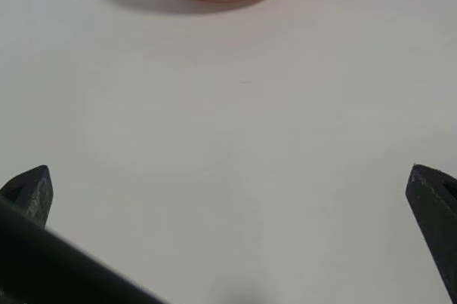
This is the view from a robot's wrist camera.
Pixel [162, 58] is 0 cm above the tabletop.
